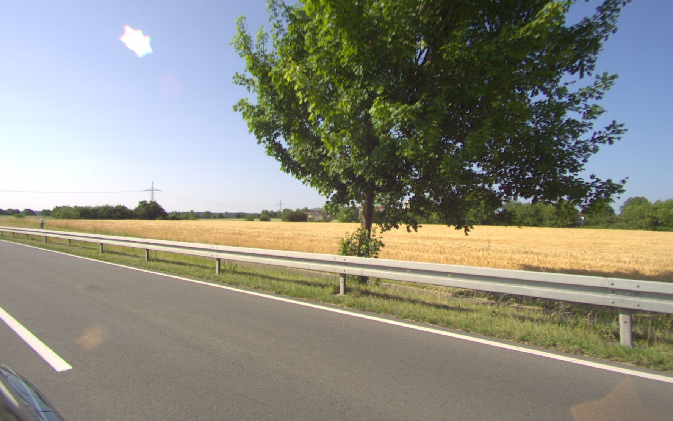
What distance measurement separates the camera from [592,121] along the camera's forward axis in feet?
22.9

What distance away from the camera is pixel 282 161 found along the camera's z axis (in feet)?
30.5

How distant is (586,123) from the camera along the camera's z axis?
727cm

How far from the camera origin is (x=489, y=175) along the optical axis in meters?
7.35

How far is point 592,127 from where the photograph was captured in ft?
24.3

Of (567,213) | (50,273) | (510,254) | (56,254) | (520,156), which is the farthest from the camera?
(510,254)

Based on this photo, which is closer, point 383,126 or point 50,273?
point 383,126

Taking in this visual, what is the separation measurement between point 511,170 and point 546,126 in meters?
1.58

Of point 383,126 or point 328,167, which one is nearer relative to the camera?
point 383,126

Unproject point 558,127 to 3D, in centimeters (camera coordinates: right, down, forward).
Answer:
(441, -160, 756)

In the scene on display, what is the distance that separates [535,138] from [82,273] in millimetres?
11825

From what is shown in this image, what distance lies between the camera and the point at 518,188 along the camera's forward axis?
30.2 feet

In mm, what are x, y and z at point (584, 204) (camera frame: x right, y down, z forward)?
(5707, -133, 8815)

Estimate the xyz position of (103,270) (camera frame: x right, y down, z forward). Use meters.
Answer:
(-6.41, 1.61, 10.31)

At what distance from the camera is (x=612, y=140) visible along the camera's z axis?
8383 millimetres

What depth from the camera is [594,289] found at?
1208 cm

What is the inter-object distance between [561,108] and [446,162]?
2617 mm

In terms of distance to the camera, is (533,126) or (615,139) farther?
(615,139)

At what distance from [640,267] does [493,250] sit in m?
7.39

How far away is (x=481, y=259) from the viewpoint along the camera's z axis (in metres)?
18.1

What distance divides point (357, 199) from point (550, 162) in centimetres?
471

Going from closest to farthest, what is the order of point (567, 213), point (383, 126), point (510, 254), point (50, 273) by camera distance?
point (383, 126), point (567, 213), point (50, 273), point (510, 254)

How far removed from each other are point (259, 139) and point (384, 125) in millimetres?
3751
